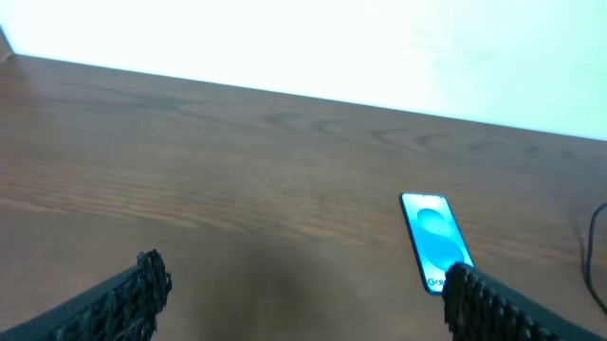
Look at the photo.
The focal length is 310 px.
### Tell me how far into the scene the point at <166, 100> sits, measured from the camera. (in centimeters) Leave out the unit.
56.2

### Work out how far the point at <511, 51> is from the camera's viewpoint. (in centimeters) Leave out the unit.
57.7

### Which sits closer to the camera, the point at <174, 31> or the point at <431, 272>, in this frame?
point at <431, 272>

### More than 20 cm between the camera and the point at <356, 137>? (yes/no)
yes

